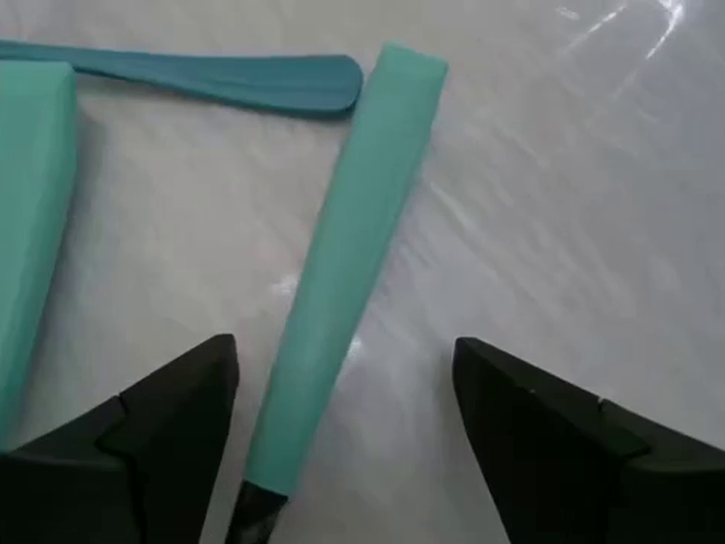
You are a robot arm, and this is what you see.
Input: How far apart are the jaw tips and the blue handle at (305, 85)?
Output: 75 millimeters
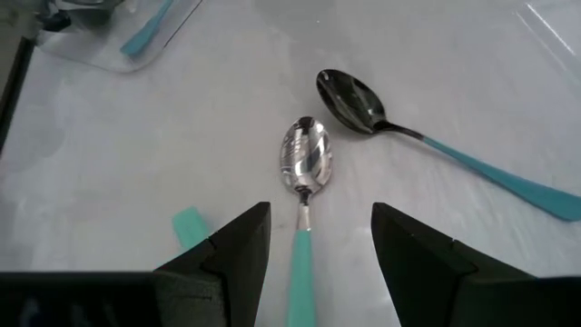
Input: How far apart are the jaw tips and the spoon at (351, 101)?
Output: 130 millimeters
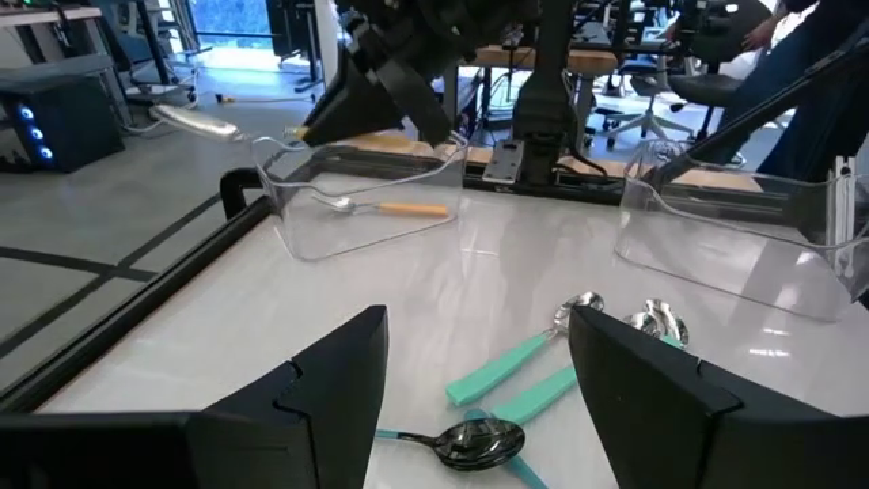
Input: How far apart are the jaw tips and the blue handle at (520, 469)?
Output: 243 millimeters
